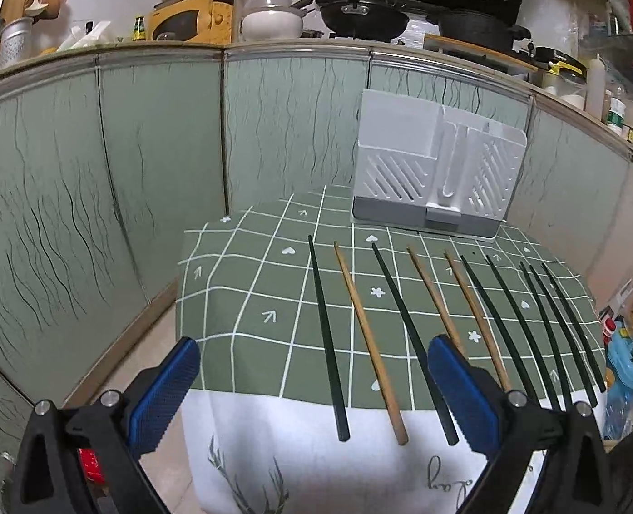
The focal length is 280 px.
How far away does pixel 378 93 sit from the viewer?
304 millimetres

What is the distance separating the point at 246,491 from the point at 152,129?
72.2 cm

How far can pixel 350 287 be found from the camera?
0.274m

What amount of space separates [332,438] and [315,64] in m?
0.799

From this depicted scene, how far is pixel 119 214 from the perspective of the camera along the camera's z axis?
52.7 centimetres

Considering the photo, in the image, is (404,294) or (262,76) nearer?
(404,294)

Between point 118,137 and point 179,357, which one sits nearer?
point 179,357

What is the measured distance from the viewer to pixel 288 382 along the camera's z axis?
0.187m

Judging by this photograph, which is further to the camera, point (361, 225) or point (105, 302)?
point (105, 302)

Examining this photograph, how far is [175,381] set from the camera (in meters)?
0.083

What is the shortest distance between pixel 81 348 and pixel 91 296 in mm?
132

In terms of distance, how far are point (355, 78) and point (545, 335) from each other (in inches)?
27.62

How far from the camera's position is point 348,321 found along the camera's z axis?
0.240 metres

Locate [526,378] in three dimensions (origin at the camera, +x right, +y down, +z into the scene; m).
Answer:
(0.195, 0.110, 0.186)

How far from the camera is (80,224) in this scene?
1.383ft

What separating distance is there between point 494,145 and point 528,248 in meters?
0.212

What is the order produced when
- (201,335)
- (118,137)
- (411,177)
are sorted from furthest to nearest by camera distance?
(118,137), (411,177), (201,335)

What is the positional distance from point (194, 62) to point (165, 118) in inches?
7.53

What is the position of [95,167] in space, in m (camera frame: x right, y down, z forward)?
(-0.458, -0.190, 0.422)

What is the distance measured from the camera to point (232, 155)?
86.1 centimetres

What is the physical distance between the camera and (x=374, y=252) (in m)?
0.328

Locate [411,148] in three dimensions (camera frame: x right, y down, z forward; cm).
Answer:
(12.3, -14.1, 33.0)

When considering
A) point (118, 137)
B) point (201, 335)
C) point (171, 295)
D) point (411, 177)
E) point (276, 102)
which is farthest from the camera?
point (171, 295)
